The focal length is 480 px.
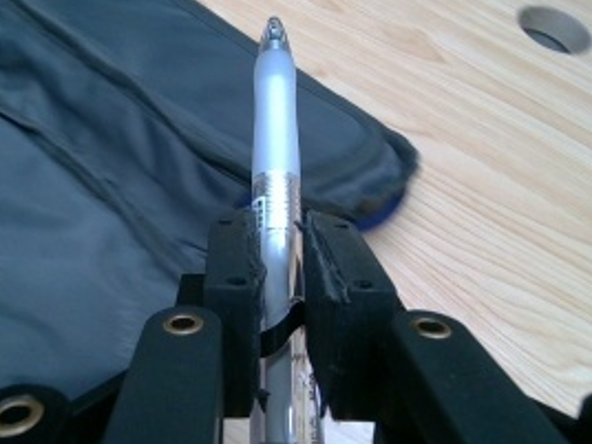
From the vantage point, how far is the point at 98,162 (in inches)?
7.52

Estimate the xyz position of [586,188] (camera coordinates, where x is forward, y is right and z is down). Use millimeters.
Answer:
(262, 146, -17)

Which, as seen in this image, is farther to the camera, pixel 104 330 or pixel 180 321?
pixel 104 330

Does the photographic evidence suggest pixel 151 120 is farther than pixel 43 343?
Yes

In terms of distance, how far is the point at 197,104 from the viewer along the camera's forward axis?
7.36 inches

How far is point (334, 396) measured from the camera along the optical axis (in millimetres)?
79

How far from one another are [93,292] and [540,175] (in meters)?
0.22

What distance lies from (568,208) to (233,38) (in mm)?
186

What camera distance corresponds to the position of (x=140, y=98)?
17.9cm

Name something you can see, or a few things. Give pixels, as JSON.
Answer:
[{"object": "silver pen", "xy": [275, 138]}]

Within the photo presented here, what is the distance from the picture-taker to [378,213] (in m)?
0.19

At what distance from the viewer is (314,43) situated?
0.28 meters

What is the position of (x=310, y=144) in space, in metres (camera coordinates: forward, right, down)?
(0.191, 0.005, -0.030)

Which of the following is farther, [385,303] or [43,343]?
[43,343]

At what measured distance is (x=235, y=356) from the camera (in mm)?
77

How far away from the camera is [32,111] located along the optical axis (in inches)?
7.86

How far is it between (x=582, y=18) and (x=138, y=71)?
31.5 cm

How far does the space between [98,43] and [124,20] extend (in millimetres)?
30
